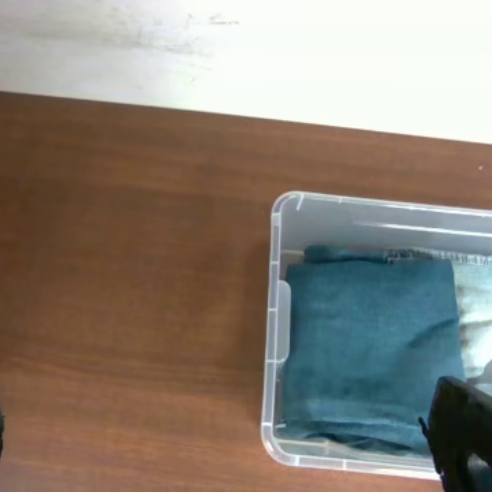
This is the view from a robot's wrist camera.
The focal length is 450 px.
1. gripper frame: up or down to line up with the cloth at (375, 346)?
The gripper should go down.
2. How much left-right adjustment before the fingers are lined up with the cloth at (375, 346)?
Probably 16.5 centimeters to the right.
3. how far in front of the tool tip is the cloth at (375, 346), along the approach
The cloth at (375, 346): 31.1 centimeters.
